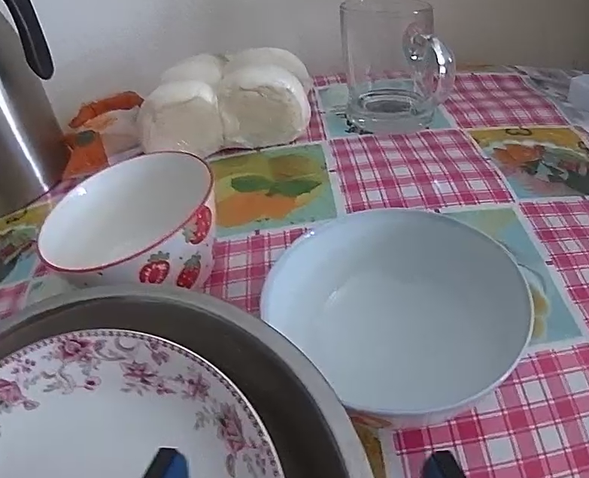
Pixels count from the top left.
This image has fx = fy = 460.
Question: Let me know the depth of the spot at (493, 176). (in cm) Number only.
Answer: 33.3

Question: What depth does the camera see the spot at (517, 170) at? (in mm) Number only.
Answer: 336

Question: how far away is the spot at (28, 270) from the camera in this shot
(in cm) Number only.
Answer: 33.5

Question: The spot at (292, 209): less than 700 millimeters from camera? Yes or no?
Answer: yes

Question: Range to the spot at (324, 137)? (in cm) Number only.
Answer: 41.8

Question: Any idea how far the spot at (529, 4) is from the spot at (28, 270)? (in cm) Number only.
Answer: 65.9

